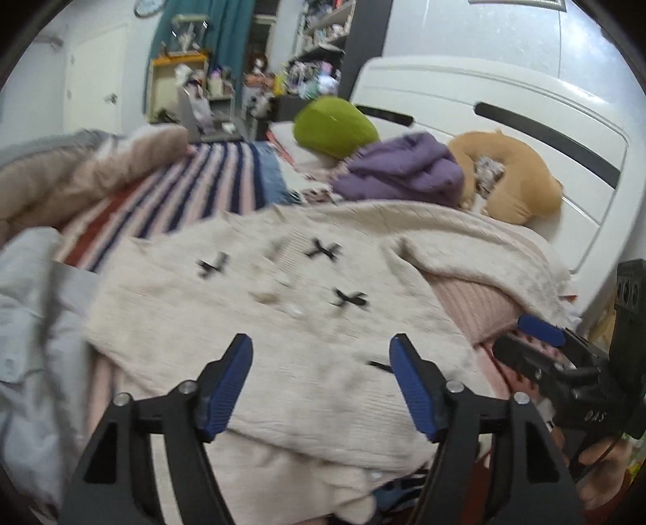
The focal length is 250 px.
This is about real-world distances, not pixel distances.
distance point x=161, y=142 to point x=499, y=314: 105.6 centimeters.
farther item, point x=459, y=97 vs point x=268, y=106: Point x=268, y=106.
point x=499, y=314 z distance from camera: 30.7 centimeters.
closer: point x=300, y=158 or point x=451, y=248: Point x=451, y=248.
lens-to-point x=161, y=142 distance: 65.3 centimeters.
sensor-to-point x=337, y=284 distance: 35.0 centimeters.
